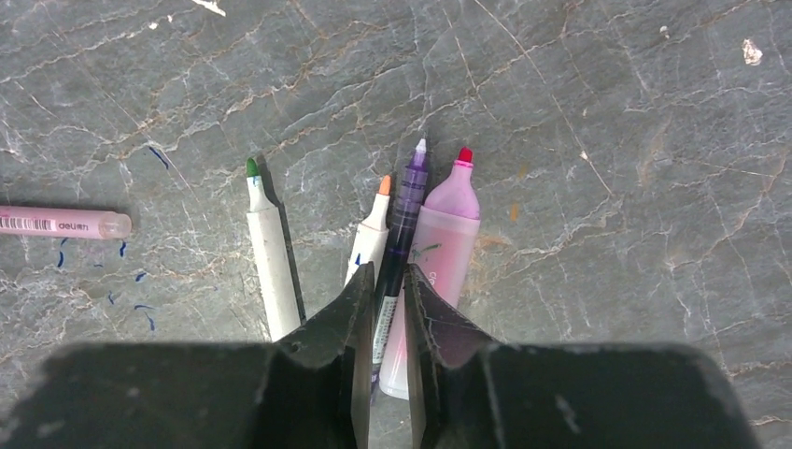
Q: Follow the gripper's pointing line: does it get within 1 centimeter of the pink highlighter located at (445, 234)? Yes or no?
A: No
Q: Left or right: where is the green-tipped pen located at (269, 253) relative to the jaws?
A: Left
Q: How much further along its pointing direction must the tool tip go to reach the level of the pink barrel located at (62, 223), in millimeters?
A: 17 millimeters
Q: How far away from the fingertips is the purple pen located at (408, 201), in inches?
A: 1.1 inches
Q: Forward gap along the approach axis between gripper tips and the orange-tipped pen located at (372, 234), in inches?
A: 0.6 inches
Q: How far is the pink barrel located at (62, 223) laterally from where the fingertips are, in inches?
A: 5.0 inches to the left
